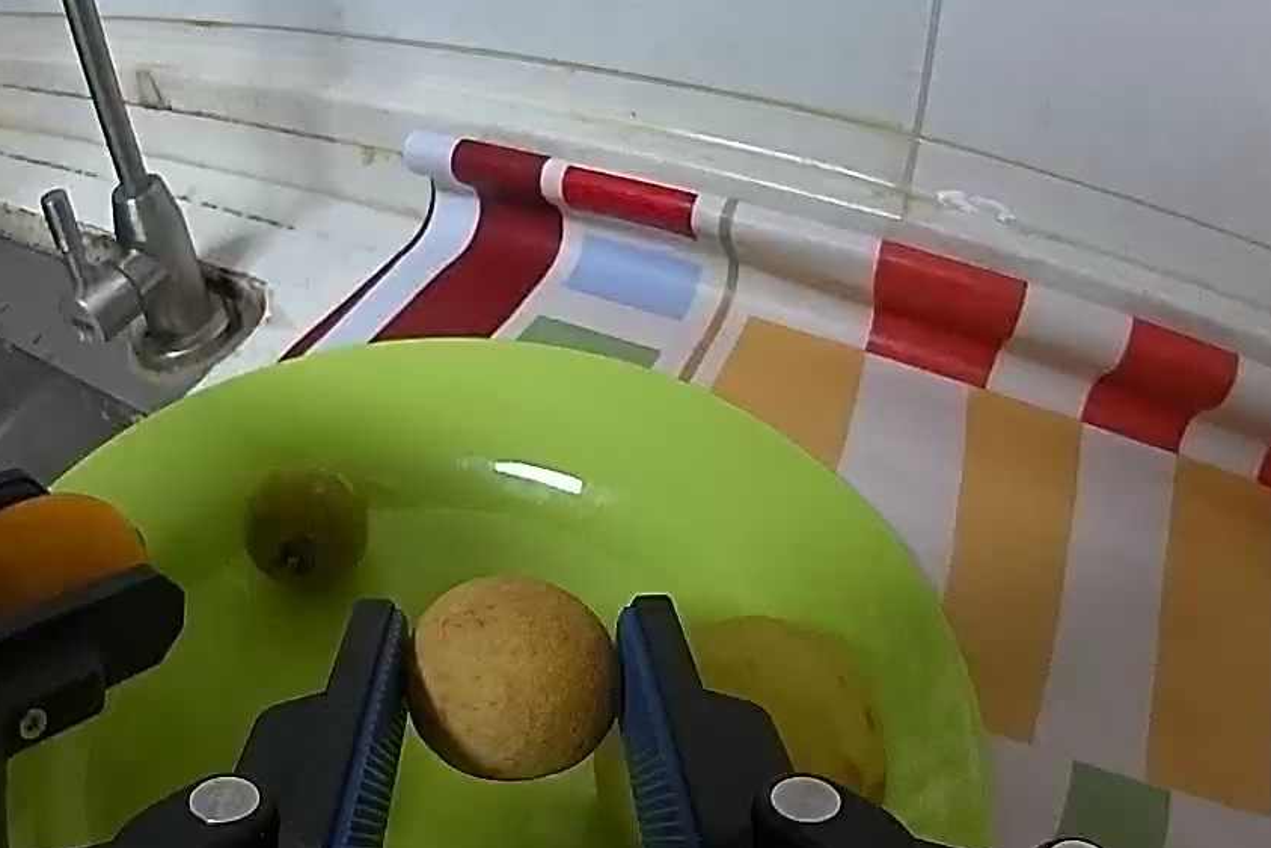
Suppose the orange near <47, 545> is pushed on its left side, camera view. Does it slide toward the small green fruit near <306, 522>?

Yes

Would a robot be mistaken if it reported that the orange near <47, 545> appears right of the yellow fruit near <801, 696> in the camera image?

Yes

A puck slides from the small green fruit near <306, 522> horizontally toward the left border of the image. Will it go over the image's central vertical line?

No

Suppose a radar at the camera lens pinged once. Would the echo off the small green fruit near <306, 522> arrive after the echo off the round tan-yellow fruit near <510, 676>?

Yes

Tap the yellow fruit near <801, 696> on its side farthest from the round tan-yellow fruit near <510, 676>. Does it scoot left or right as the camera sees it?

Left

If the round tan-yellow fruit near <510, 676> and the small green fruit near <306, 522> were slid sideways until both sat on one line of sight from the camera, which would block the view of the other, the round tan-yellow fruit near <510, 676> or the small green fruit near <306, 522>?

The round tan-yellow fruit

